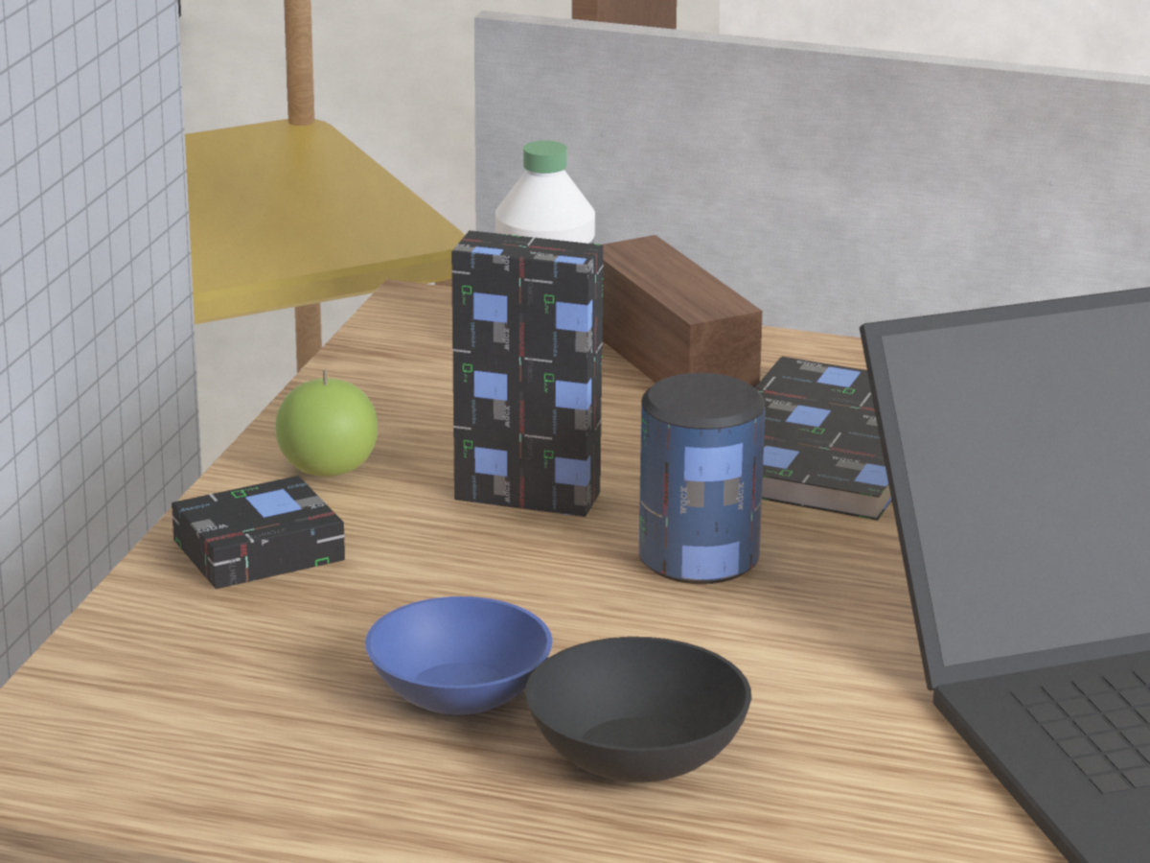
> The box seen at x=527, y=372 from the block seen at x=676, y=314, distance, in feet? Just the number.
0.7
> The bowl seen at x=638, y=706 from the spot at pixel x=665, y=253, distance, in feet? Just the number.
1.8
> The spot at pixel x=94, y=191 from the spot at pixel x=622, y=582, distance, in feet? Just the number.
1.8
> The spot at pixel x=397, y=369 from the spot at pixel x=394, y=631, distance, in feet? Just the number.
1.4
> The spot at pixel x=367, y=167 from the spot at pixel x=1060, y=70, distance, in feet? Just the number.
3.0
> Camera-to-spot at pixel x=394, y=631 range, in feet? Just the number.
5.6
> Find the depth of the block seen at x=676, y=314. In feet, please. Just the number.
6.7
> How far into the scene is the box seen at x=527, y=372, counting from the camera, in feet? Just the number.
6.1
